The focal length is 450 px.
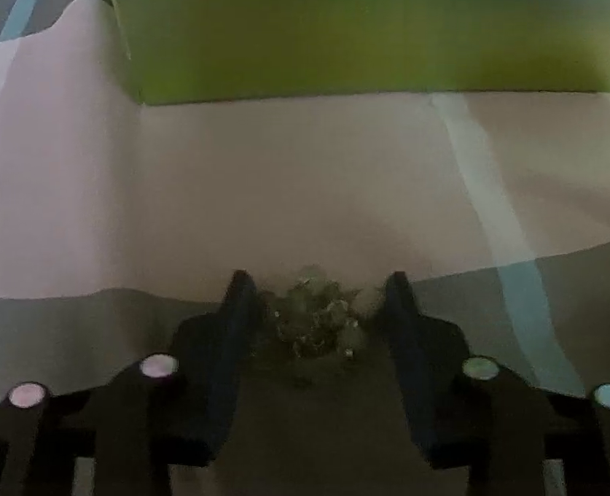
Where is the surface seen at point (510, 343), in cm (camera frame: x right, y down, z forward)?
(6.3, 3.1, 12.7)

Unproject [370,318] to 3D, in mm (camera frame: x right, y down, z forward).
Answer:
(19, 21, 129)

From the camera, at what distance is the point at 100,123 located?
152 mm

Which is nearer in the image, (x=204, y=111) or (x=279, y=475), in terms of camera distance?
(x=279, y=475)

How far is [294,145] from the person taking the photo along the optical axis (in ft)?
0.502

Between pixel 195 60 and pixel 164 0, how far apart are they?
0.090ft

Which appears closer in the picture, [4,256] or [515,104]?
[4,256]

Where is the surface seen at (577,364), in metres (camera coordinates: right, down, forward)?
(0.087, 0.042, 0.124)

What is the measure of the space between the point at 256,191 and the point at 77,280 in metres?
0.065

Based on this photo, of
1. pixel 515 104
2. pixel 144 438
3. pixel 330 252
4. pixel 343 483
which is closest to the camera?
pixel 144 438

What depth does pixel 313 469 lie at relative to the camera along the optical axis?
11.1cm

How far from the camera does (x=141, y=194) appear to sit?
0.465ft

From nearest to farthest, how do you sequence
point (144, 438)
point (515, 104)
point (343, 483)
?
point (144, 438) → point (343, 483) → point (515, 104)

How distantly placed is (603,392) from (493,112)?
0.418 feet

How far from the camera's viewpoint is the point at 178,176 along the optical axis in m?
0.145

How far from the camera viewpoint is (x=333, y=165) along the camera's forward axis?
0.150 meters

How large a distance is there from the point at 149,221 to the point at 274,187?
0.138ft

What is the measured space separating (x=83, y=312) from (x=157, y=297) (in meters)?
0.025

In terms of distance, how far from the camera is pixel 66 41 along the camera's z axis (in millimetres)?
169

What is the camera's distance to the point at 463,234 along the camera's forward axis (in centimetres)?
14.2

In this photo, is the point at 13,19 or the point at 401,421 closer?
the point at 401,421

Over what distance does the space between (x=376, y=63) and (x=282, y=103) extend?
0.124 feet

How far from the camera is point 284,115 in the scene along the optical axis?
158 millimetres
